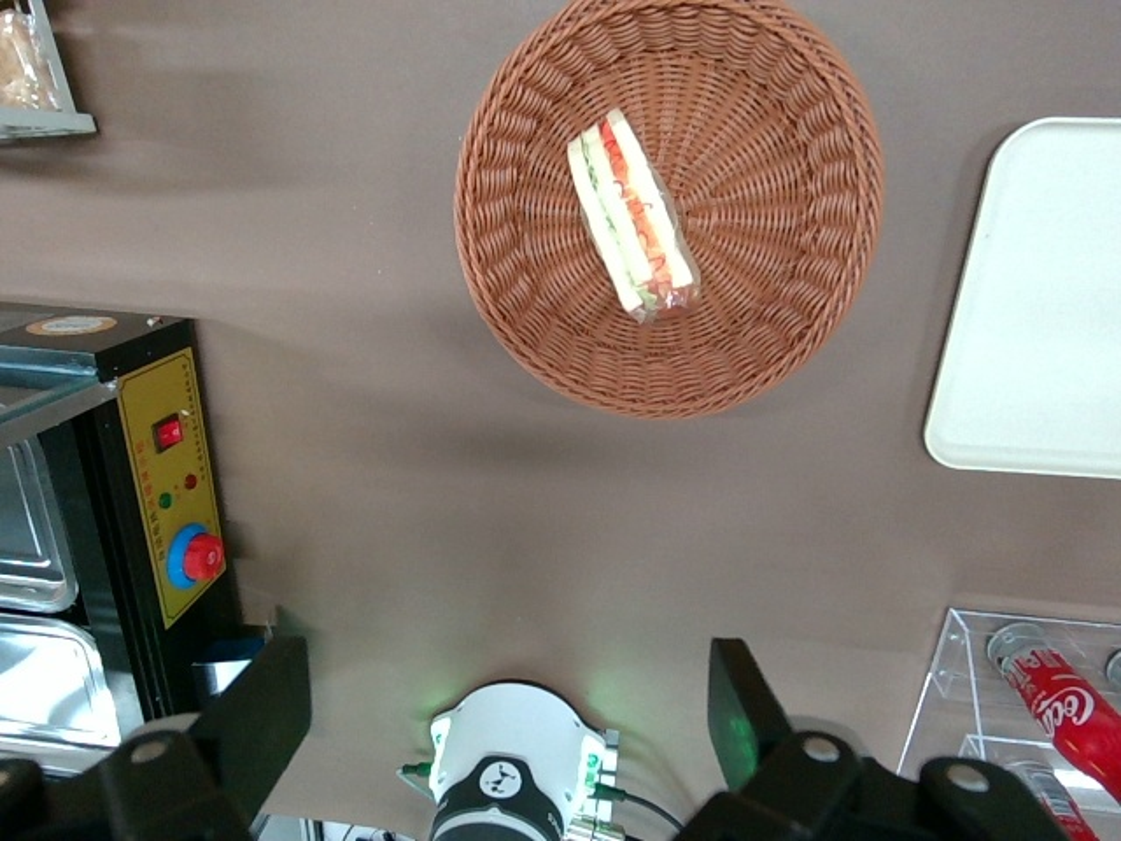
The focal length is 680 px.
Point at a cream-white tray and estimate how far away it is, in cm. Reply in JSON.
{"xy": [1051, 298], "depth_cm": 51.2}
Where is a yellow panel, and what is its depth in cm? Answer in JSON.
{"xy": [169, 508], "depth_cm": 58.3}
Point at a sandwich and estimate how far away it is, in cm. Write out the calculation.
Position in the image: (631, 214)
Edges: (589, 230), (670, 200)
Size in the image = √((670 - 589)² + (230 - 200)²) = 86 px
True size ≈ 5.5 cm
Depth = focal length · true size / size in the image = 680 · 5.5 / 86 = 43.5 cm
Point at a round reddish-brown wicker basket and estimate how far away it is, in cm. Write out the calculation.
Position in the image: (771, 211)
Edges: (454, 208), (880, 208)
Size in the image = 880 - 454 = 426 px
True size ≈ 29.1 cm
Depth = focal length · true size / size in the image = 680 · 29.1 / 426 = 46.5 cm
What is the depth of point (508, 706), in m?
0.672
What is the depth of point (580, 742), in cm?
68.7
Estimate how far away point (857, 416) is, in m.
0.566
